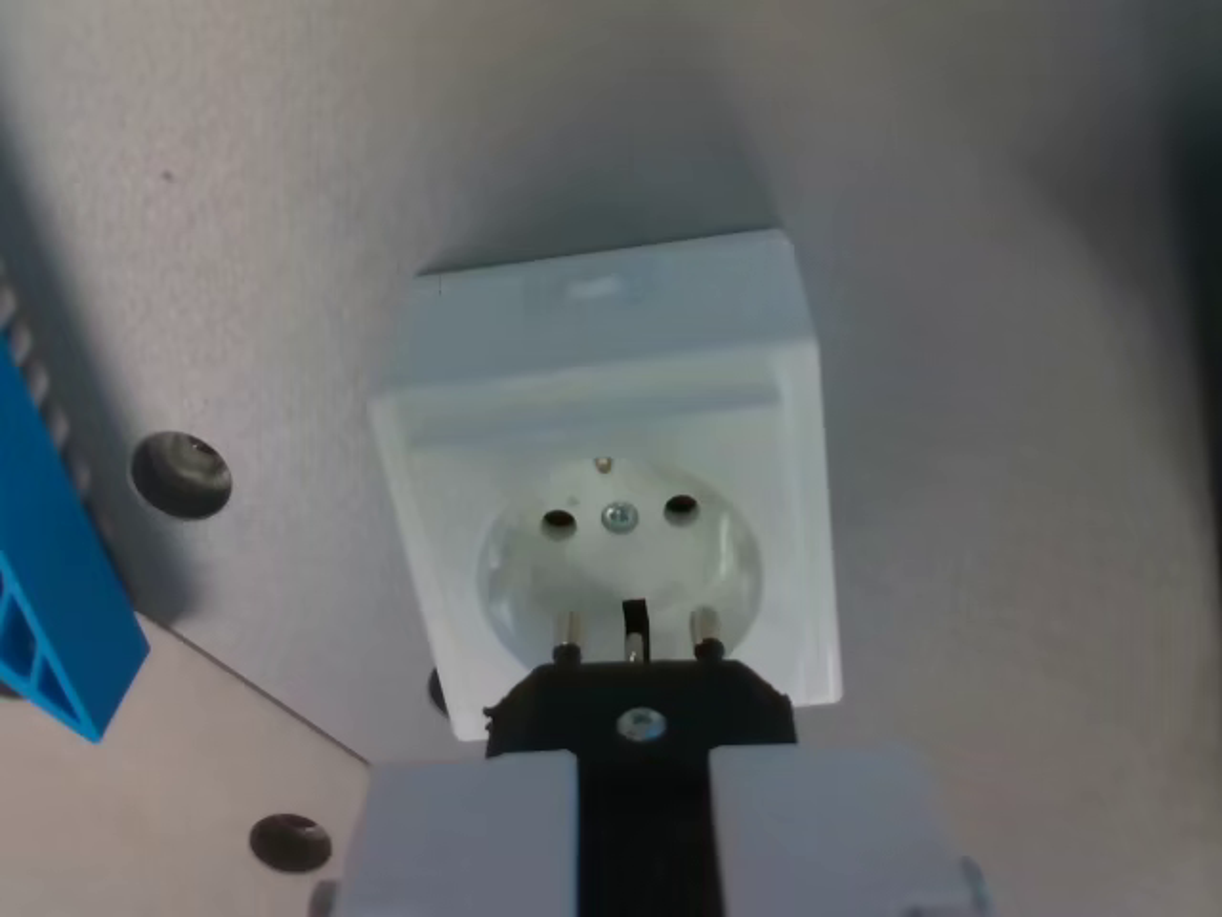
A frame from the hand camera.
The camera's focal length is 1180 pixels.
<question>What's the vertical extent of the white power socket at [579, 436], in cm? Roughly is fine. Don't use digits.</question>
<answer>five centimetres</answer>
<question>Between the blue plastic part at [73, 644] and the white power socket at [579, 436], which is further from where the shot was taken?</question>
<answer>the blue plastic part</answer>
